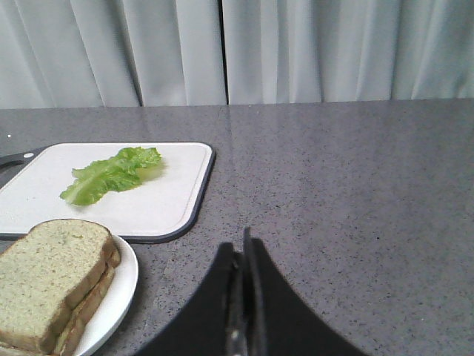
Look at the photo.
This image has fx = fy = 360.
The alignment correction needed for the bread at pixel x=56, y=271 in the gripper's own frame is 17 cm to the left and 13 cm down.
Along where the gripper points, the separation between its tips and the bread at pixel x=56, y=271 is 18 cm.
